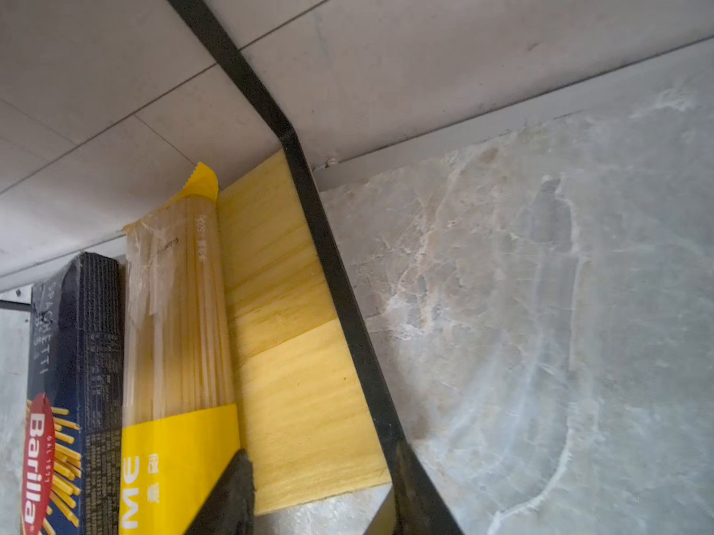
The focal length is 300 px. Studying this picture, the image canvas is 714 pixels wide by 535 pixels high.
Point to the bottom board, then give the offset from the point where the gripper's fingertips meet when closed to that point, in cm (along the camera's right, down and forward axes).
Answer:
[297,371], offset (-2.5, 0.0, 7.3)

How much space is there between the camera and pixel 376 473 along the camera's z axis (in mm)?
141

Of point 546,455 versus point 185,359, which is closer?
point 546,455

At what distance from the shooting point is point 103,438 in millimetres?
174

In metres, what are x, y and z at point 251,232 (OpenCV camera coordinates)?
(-0.072, -0.021, 0.199)

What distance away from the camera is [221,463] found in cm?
15.2

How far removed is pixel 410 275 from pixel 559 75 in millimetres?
128

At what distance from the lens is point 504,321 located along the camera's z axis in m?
0.152

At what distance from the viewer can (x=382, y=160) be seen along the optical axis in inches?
7.87

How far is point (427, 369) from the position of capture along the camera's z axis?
6.18 inches

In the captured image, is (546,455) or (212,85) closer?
(546,455)

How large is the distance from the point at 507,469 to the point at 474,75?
18.6 centimetres

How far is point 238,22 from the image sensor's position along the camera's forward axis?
133 millimetres

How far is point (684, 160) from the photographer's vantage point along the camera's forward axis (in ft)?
0.478

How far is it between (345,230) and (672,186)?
151mm

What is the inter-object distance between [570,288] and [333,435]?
13.0cm

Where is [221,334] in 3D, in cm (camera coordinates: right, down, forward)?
(-8.4, 3.8, 17.5)

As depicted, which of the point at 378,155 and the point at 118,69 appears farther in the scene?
the point at 378,155
